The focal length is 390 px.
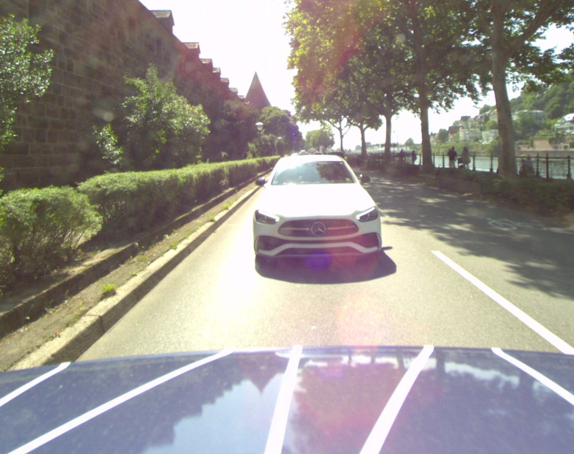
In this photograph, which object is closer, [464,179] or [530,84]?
[464,179]

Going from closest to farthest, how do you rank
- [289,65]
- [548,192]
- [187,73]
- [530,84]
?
1. [548,192]
2. [530,84]
3. [187,73]
4. [289,65]

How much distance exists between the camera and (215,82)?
3574 centimetres

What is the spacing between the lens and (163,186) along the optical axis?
6796mm

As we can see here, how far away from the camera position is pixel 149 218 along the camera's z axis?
20.8 ft

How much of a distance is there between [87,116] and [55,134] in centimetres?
212

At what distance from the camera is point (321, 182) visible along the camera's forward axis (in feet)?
25.2

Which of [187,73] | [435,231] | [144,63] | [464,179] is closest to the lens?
[435,231]

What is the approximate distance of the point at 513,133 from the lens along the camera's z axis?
565 inches

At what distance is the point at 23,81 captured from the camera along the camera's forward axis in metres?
8.35

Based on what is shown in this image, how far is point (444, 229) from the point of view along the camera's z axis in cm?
813

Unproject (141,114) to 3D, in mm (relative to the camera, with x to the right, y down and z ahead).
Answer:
(-6105, -4693, 15788)

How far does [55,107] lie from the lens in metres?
12.3

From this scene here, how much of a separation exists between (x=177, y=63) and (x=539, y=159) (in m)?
21.6

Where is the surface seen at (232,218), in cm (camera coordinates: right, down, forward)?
(-135, -26, 978)

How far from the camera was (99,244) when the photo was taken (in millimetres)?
4901

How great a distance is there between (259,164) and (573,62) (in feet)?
60.9

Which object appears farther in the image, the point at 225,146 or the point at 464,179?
the point at 225,146

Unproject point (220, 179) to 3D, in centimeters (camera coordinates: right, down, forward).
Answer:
(-202, -148, 1175)

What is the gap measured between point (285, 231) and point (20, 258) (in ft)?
9.73

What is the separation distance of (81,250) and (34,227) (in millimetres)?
1358

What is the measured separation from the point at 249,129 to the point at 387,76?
13860mm

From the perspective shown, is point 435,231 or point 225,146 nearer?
point 435,231
